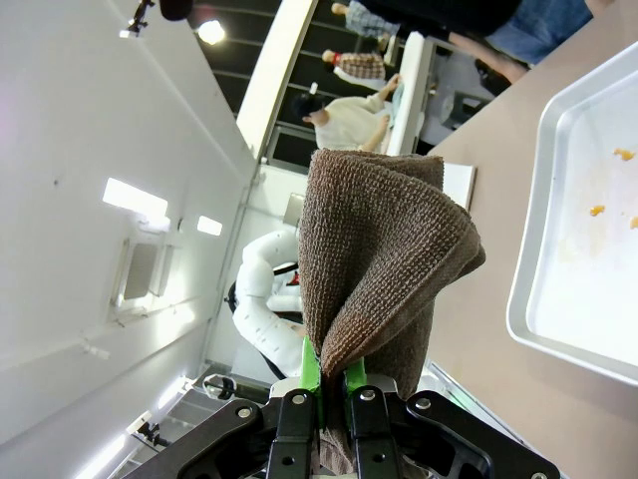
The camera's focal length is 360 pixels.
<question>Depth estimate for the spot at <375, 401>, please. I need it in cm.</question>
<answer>It's 9.6 centimeters away.</answer>
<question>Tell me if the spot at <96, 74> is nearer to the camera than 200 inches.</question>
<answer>Yes</answer>
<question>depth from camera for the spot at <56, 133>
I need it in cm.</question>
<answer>158.6 centimeters or so.</answer>
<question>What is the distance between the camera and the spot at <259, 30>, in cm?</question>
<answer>About 553.4 centimeters.</answer>
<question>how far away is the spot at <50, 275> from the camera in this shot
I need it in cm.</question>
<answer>Roughly 183.4 centimeters.</answer>
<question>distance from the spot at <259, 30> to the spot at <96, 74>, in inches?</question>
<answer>About 184.5 inches apart.</answer>
